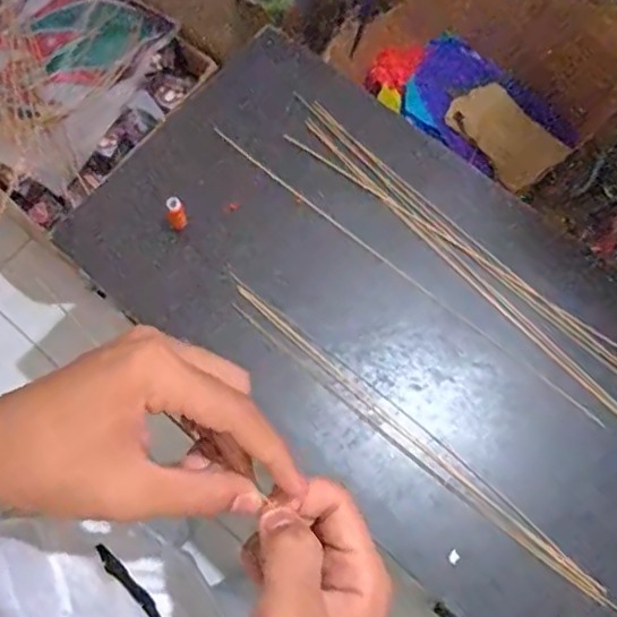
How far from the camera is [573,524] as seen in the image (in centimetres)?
67.8

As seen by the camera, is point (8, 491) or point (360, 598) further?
point (360, 598)

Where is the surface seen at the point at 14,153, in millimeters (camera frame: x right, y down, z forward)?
(-496, -261, 1017)

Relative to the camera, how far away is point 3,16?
3.460 feet

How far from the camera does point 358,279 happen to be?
28.56 inches

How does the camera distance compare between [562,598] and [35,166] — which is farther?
[35,166]

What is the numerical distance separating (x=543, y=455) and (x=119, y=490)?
53.2 cm

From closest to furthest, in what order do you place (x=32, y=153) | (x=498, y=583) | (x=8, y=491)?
(x=8, y=491), (x=498, y=583), (x=32, y=153)

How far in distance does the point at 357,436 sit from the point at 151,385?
0.441 m

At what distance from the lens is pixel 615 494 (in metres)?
0.690

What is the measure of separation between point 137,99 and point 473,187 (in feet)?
2.001

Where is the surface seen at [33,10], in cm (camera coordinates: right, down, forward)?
(-49.1, -53.2, 106.3)

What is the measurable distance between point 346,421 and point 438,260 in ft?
0.706

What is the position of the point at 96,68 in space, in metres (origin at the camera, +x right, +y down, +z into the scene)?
(-0.371, -0.421, 1.062)

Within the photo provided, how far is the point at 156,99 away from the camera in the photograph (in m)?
1.106

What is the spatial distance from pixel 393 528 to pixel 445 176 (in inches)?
26.13

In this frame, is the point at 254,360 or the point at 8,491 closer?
the point at 8,491

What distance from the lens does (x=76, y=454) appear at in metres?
0.267

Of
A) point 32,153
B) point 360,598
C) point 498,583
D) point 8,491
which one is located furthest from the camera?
point 32,153

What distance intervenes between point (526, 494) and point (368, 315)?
23.5 cm

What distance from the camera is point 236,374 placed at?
0.301 meters

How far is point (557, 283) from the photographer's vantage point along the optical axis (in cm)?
101.8

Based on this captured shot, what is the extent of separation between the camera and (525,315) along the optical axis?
0.742m
